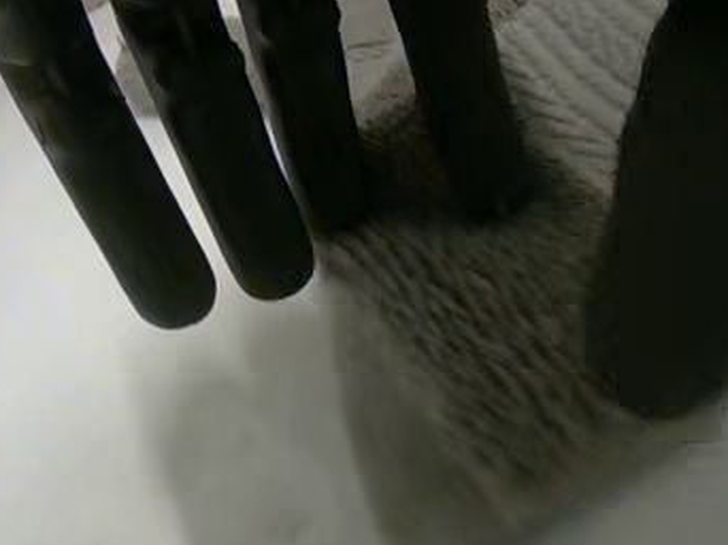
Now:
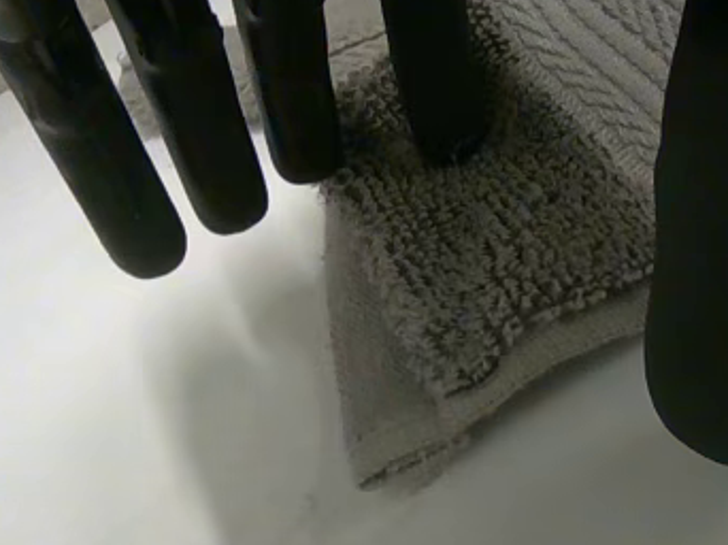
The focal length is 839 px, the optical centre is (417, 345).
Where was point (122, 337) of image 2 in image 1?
[102, 298]
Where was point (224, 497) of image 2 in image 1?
[180, 437]
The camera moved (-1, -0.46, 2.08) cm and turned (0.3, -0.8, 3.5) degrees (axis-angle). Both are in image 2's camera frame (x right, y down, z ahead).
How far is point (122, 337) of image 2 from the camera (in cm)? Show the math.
Match in image 1: (102, 298)
Lens distortion: small
Corrected for the turn = (102, 298) rotated by (-0.3, 0.8, -3.5) degrees = (113, 321)
Parallax in y = 321 − 337 = -16 px
Pixels from centre = 321 − 345 = -24 px
Depth = (focal length × move down − pixels from centre × move ahead) ÷ parallax = (839 × (-0.46) − (-24) × 2.08) ÷ (-16) = (-385.94 − (-49.92)) ÷ (-16) = -336.02 ÷ (-16) = 21.0 cm
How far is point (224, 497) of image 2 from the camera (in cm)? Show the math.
Match in image 1: (180, 437)
Lens distortion: small
Corrected for the turn = (180, 437) rotated by (-0.3, 0.8, -3.5) degrees = (199, 455)
Parallax in y = 455 − 497 = -42 px
Pixels from centre = 455 − 345 = 110 px
Depth = (focal length × move down − pixels from centre × move ahead) ÷ parallax = (839 × (-0.46) − 110 × 2.08) ÷ (-42) = (-385.94 − 228.8) ÷ (-42) = -614.74 ÷ (-42) = 14.6 cm
